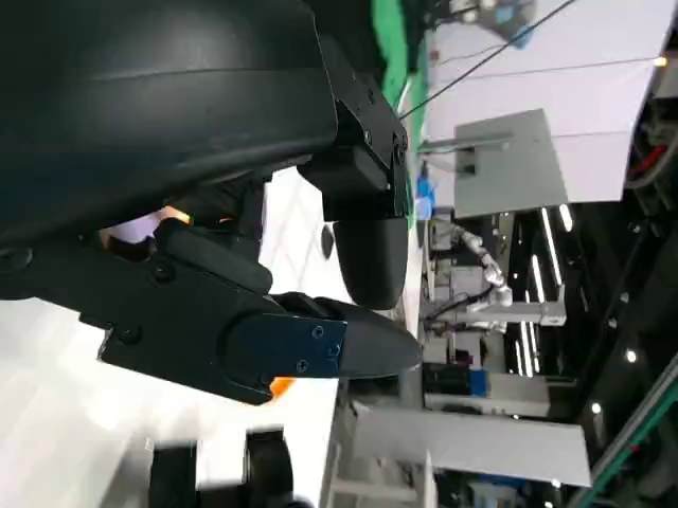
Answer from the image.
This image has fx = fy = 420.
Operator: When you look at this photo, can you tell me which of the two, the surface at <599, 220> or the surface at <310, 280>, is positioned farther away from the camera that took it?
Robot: surface at <599, 220>
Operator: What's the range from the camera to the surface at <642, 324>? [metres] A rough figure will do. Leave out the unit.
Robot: 3.7
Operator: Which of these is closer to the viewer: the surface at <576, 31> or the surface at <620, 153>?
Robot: surface at <576, 31>
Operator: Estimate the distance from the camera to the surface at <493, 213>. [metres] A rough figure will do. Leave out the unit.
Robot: 1.3
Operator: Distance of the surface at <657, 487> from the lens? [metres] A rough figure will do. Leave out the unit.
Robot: 3.3
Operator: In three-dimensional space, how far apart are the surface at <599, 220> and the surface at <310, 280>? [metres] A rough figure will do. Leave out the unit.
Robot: 4.8
